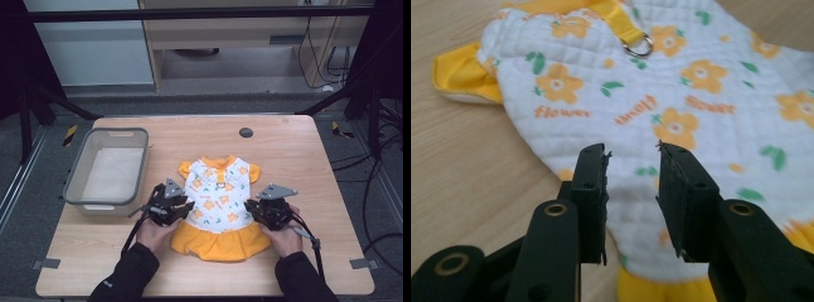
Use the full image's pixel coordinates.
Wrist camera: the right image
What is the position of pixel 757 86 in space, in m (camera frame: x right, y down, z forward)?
(0.093, -0.042, 0.177)

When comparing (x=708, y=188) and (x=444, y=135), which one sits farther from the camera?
(x=444, y=135)

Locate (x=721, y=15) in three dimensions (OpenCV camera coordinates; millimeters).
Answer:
(83, -103, 210)

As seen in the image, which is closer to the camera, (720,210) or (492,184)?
(720,210)

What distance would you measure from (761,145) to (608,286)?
0.11 metres

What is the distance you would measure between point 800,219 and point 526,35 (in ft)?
0.61

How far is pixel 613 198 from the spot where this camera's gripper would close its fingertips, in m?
0.03

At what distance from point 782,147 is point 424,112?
0.22 meters

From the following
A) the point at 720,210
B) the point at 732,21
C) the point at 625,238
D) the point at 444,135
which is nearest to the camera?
the point at 720,210

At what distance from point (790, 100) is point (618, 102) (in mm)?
104

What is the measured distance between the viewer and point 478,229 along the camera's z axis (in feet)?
0.46

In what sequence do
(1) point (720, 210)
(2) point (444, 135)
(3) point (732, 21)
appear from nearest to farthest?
(1) point (720, 210) < (2) point (444, 135) < (3) point (732, 21)

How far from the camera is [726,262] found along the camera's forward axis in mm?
70

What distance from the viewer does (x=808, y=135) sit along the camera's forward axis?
0.503 feet

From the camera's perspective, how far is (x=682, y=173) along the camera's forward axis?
0.269ft

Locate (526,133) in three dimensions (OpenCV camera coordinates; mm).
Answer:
(-49, -10, 155)

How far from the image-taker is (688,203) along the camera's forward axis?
75mm

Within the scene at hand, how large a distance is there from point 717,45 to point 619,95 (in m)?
0.09

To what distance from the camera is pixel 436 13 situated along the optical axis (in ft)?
0.75

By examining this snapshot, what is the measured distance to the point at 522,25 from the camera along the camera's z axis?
179 mm

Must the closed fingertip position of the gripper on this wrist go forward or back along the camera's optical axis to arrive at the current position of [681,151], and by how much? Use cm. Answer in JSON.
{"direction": "back", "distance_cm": 1.8}

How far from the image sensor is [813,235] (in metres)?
0.13

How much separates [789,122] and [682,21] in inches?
4.15

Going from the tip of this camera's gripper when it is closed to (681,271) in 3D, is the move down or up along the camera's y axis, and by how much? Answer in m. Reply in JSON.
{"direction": "down", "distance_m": 0.042}

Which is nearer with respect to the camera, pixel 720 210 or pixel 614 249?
pixel 720 210

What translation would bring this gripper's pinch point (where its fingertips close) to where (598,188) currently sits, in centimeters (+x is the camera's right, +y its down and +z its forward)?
(-1.1, 0.3, -3.8)

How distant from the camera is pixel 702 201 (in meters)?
0.07
